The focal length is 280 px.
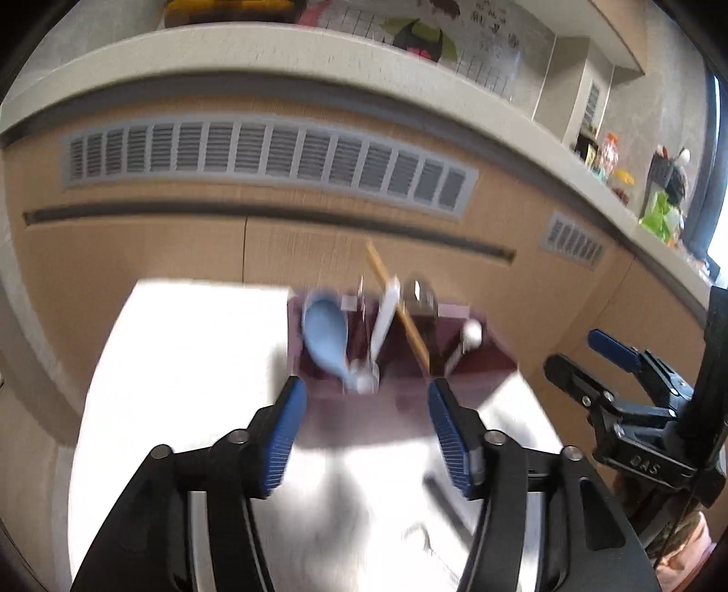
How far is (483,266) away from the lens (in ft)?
1.466

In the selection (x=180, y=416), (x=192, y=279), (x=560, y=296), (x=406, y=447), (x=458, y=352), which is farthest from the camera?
(x=560, y=296)

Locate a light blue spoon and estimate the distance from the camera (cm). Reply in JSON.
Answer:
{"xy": [324, 335], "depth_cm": 19.0}

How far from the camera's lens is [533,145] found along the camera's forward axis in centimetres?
29.2

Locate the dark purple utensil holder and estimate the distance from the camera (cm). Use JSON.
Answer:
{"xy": [401, 364], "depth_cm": 24.1}

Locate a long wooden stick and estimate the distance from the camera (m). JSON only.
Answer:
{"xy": [401, 310], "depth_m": 0.224}

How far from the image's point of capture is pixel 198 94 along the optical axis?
0.196m

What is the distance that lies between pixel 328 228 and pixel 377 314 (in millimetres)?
177

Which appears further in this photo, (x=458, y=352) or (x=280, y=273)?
(x=280, y=273)

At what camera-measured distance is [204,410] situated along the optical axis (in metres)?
0.211

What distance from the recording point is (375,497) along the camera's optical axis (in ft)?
0.641

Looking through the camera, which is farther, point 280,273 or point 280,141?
point 280,273

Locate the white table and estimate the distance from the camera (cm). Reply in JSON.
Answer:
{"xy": [182, 364], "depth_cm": 23.7}

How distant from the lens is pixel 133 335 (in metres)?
0.236

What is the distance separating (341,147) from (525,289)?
45.2 centimetres

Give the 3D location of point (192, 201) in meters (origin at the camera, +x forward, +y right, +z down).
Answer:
(0.276, -0.210, -0.129)

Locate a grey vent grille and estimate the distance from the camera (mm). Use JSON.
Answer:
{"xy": [269, 155], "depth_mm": 269}

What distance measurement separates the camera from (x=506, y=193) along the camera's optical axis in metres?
0.364

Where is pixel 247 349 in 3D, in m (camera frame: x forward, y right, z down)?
(0.282, -0.127, 0.045)

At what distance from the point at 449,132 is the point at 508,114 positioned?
0.087 metres

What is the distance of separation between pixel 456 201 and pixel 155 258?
429mm

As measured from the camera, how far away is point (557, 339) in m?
0.698

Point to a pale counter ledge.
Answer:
(273,50)
